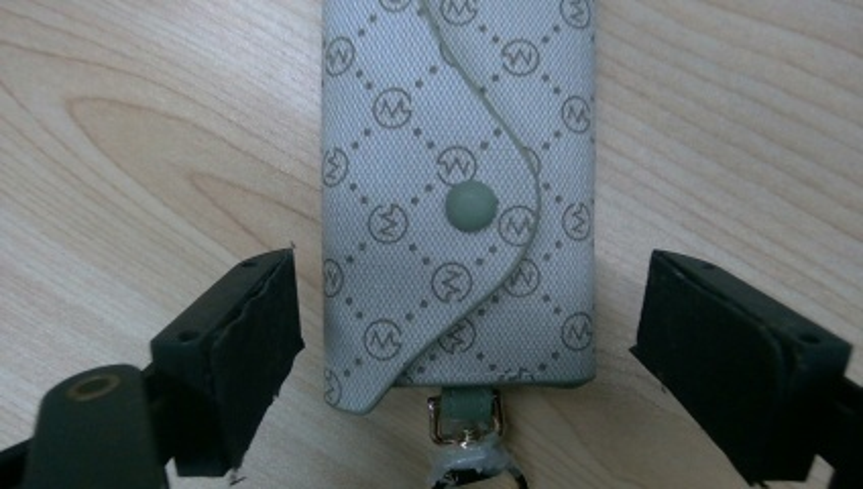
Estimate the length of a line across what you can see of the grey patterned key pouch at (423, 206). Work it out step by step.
Physical size ≈ 6.3 cm
Edge pixels: (324, 206), (593, 206)
Size in the image = 593 - 324 = 269 px
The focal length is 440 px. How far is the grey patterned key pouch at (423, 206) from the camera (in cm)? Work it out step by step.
Distance = focal length × physical size / size in the image = 440 × 6.3 / 269 = 10.3 cm
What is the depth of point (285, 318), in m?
0.084
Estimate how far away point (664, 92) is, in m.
0.118
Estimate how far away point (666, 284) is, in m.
0.081
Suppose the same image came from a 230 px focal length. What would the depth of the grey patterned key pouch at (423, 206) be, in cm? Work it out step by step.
Distance = focal length × physical size / size in the image = 230 × 6.3 / 269 = 5.4 cm
